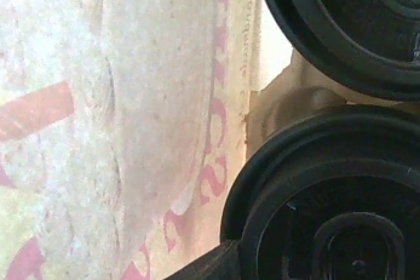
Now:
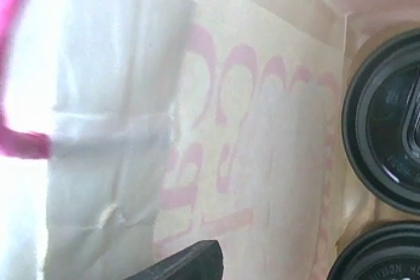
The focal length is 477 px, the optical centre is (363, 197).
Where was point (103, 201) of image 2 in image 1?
out of view
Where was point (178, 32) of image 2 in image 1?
out of view
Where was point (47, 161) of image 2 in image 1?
out of view
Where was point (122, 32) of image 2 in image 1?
out of view
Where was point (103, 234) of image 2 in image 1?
out of view
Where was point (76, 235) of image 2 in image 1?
out of view
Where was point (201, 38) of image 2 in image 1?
out of view
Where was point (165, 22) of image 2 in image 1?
out of view
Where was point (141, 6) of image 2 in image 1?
out of view
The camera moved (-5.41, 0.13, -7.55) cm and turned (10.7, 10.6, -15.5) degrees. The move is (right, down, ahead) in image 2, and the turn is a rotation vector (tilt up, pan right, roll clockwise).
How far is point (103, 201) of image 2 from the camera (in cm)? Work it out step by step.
Match in image 1: out of view, so can't triangulate
Depth ≈ 11.9 cm
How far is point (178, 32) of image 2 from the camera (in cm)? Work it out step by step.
Match in image 1: out of view, so can't triangulate
Depth ≈ 14.1 cm
